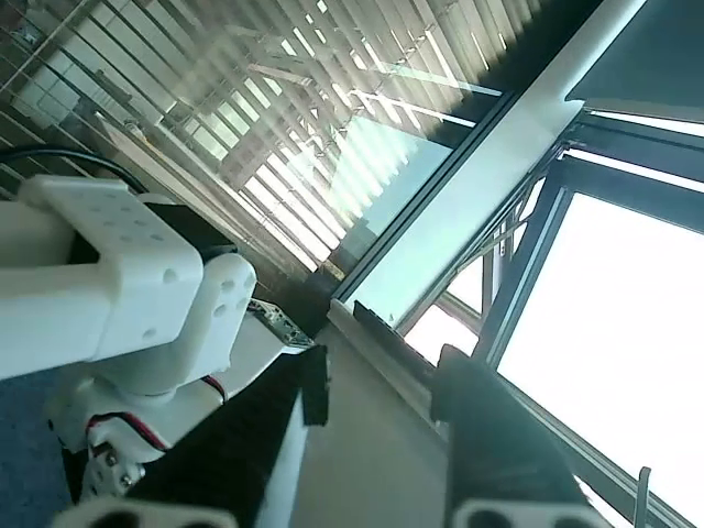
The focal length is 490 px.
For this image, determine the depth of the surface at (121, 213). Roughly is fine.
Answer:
15 centimetres
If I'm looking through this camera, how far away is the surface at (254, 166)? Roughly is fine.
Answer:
69 centimetres
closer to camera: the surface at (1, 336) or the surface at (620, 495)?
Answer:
The surface at (1, 336)
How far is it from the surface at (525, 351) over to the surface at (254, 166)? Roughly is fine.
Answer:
65 centimetres
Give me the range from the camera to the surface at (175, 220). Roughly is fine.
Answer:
17 centimetres
